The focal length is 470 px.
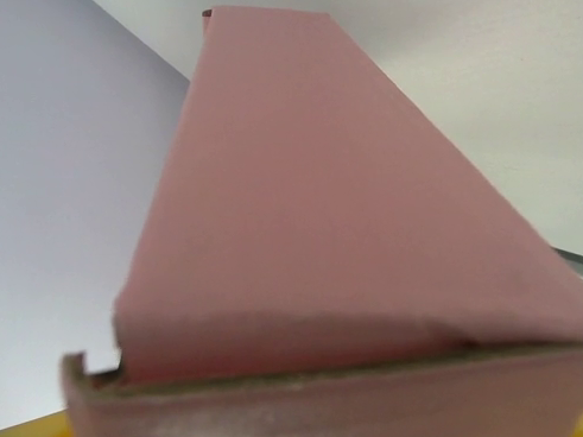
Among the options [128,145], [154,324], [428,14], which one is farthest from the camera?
[128,145]

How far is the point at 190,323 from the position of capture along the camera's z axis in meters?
0.043

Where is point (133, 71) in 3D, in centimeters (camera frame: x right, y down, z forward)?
(-21.9, -20.4, 65.3)

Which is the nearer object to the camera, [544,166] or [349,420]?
[349,420]

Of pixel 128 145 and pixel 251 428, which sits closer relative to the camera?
pixel 251 428

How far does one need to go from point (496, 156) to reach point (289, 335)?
218 mm

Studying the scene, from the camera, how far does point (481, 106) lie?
0.198 m

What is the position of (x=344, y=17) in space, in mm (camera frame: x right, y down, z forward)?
(25, -93, 212)

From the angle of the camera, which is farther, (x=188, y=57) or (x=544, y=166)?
(x=188, y=57)

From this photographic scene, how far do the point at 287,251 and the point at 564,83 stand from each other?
0.143 meters

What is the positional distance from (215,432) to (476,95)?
18.6cm

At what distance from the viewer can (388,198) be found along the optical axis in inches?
2.39

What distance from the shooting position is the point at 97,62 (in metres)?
0.631

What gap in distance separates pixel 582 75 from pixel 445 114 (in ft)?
0.300

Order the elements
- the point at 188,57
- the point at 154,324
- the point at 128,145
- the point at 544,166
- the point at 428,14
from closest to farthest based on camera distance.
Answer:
the point at 154,324 < the point at 428,14 < the point at 544,166 < the point at 188,57 < the point at 128,145

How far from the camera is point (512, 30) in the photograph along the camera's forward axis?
14.4cm

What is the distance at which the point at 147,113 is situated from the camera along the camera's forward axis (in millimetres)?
665

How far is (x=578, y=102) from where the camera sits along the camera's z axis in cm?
15.3

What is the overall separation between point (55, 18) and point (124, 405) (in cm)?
69.0

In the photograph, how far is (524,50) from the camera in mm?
149

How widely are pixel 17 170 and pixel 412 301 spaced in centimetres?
65.3

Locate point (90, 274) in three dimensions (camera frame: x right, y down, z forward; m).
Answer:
(-0.270, 0.076, 0.638)

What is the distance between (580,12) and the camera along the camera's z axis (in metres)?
0.120
